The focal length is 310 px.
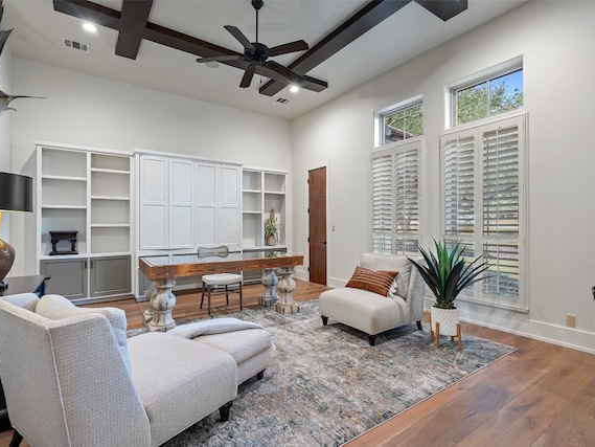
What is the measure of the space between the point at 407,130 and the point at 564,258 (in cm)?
256

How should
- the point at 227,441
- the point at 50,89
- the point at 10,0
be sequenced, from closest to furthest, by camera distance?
the point at 227,441 < the point at 10,0 < the point at 50,89

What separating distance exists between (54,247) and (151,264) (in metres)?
2.30

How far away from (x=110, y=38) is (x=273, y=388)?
4380 millimetres

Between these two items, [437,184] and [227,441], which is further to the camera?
[437,184]

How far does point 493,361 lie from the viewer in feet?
8.73

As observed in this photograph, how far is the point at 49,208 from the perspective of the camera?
14.5ft

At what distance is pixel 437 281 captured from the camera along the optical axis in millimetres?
3026

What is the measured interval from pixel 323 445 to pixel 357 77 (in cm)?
493

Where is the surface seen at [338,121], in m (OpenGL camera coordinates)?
(0.75, 1.88, -5.70)

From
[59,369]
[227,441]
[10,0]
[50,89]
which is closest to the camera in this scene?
[59,369]

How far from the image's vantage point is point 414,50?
4177 millimetres

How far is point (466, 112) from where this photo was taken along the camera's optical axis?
393 cm

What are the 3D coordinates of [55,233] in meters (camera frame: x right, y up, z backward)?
(-3.42, -0.15, -4.29)

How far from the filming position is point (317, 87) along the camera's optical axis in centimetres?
506

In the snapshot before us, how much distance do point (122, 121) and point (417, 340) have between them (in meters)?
5.31

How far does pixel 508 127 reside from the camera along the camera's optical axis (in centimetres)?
337

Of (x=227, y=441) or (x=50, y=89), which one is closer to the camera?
(x=227, y=441)

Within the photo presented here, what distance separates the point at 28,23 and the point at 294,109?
413 centimetres

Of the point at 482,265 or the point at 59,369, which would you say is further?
the point at 482,265

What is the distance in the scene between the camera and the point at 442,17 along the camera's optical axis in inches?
133

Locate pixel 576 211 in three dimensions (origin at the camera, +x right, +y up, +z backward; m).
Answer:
(2.65, 0.11, -2.94)

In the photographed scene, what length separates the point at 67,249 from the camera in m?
4.47
